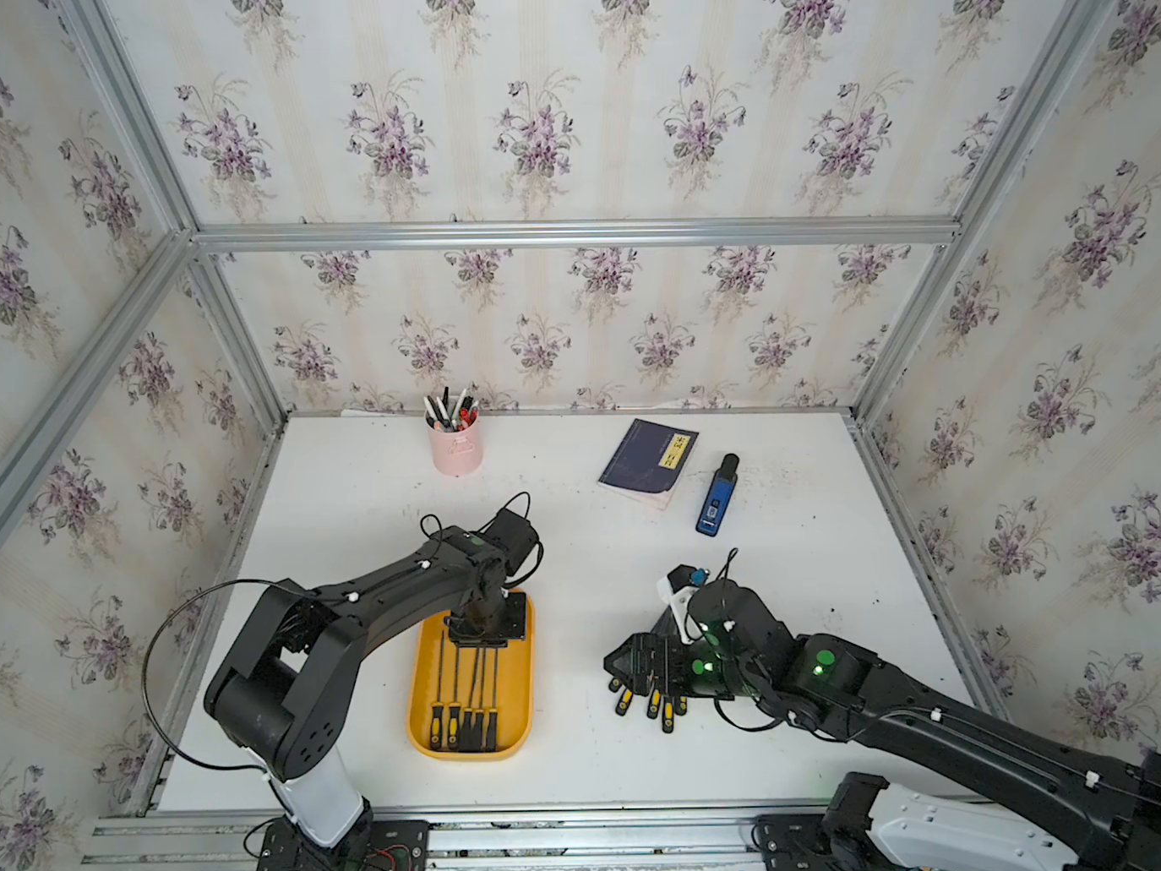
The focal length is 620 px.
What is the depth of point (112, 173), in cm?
81.1
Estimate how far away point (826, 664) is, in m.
0.559
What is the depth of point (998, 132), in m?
0.871
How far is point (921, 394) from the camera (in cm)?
111.1
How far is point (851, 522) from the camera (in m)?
1.074
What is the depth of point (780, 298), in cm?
109.2
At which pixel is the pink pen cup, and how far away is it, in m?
(464, 450), 1.069 m
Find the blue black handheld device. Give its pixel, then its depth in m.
(718, 497), 1.060 m
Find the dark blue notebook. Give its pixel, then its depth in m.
(646, 465), 1.131 m
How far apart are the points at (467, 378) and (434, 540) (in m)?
0.604
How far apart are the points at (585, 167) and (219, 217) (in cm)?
56.2
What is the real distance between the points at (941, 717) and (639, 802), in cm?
43.1
